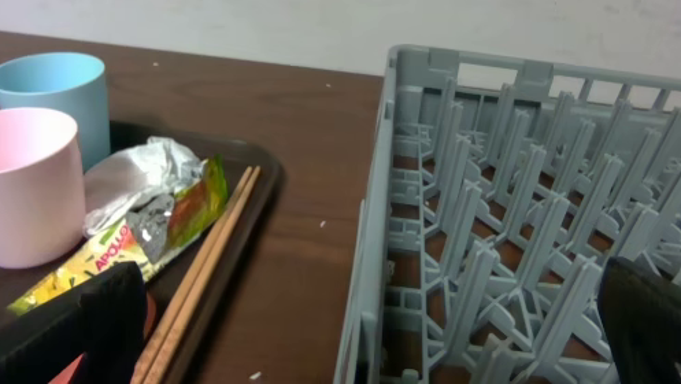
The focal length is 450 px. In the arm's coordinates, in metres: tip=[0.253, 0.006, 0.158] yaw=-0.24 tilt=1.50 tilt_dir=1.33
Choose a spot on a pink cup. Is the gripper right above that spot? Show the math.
Pink cup: at (19, 144)
Spot straight below the gripper: below the image
Error right in the image ≈ -0.225 m
Error up in the image ≈ 0.178 m
Image right, in the arm's axes = (cos(yaw), sin(yaw)) = (cos(-0.24), sin(-0.24)) = (0.971, -0.238)
Image up, in the arm's axes = (-sin(yaw), cos(yaw)) = (0.238, 0.971)
Move = error right × image right + error up × image up = -0.225 × (0.971, -0.238) + 0.178 × (0.238, 0.971) = (-0.176, 0.226) m
New position = tip + move = (0.253, 0.006) + (-0.176, 0.226) = (0.077, 0.232) m
Length of the move = √((-0.176)² + 0.226²) = 0.286 m
Lined up (within 0.02 m)? 0.286 ≥ 0.02, so no
